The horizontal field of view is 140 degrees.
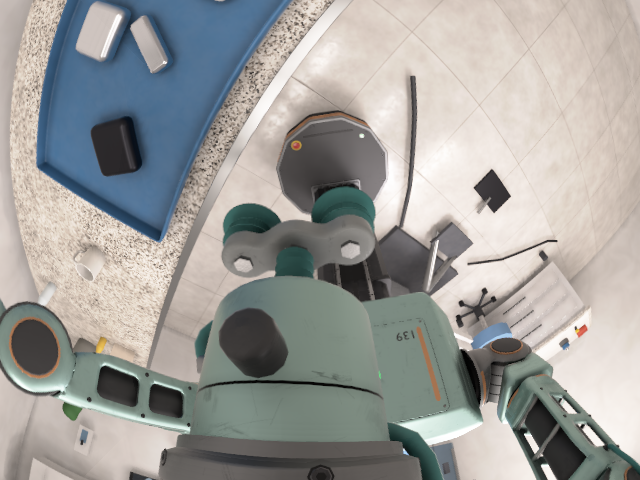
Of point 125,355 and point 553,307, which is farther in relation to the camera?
point 553,307

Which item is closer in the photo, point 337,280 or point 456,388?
point 456,388

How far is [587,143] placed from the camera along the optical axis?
4.211 ft

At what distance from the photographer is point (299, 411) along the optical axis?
1.61 inches

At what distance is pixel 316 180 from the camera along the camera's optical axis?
1.27m

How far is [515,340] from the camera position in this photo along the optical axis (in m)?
0.36

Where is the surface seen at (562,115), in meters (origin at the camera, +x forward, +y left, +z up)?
(1.184, -1.809, 0.929)

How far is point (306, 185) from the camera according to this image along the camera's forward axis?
4.228 ft

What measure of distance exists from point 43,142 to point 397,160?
167.1 cm

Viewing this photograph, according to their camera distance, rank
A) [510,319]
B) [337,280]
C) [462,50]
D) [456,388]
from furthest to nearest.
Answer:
1. [510,319]
2. [462,50]
3. [337,280]
4. [456,388]

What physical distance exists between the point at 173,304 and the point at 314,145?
211.6 centimetres

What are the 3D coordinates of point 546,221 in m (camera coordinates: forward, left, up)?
(1.796, -2.122, 0.173)

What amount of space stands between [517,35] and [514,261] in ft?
6.62

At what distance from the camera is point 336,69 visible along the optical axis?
114.4 cm

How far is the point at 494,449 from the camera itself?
2.17m

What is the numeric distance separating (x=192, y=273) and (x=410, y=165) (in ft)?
6.06

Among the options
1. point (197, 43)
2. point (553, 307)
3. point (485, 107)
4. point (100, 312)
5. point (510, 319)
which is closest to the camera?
point (197, 43)

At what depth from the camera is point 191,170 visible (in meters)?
0.56

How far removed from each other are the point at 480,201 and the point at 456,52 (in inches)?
41.95

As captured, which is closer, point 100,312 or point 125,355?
point 100,312

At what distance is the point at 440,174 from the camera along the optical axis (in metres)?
1.53

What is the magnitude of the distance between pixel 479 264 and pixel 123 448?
370.9 cm

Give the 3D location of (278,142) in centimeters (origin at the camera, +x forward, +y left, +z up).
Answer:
(138.8, 23.3, 54.9)
